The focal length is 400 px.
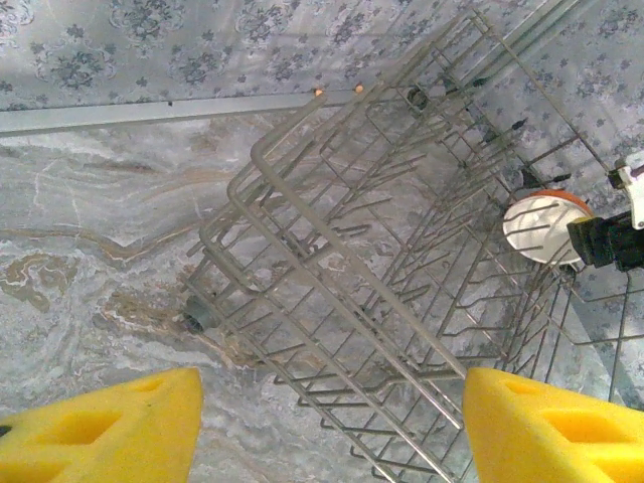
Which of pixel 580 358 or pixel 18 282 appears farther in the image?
pixel 580 358

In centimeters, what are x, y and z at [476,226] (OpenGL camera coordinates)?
(23.1, 2.3, -60.9)

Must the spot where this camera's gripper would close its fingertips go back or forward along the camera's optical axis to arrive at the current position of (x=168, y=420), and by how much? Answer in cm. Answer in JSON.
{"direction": "back", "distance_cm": 1.7}

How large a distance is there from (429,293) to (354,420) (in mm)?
192

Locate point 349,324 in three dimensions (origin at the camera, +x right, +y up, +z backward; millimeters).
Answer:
(26, -93, -444)

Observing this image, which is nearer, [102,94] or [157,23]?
[157,23]

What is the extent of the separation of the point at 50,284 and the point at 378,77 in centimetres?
49.9

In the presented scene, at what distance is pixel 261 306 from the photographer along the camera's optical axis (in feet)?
1.325

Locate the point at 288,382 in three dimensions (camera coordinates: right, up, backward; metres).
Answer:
(-0.036, -0.132, -0.370)

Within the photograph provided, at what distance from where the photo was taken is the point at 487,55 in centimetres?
70.2

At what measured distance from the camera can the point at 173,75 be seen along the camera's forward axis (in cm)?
42.3

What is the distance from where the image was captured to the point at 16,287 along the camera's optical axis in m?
0.312

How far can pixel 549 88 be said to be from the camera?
670 mm

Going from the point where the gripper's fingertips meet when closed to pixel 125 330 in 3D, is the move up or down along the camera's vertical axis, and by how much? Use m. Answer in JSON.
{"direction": "down", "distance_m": 0.041}

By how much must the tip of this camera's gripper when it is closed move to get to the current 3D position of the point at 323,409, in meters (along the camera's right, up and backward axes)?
(-0.005, -0.123, -0.280)

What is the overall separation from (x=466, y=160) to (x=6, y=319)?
0.625 m

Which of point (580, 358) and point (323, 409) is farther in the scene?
point (580, 358)

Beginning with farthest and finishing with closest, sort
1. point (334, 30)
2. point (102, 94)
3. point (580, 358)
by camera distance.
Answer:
point (580, 358)
point (334, 30)
point (102, 94)

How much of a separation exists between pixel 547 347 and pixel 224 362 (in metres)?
0.488

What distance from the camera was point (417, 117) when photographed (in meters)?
0.645

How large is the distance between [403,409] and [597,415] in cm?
40.3

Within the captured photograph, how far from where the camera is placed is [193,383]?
89 millimetres

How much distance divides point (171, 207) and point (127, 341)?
0.441 feet

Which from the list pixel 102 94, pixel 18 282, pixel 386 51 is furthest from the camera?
pixel 386 51

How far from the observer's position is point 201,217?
406 millimetres

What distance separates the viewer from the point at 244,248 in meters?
0.416

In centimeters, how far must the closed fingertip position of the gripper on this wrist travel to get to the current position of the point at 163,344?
29.9
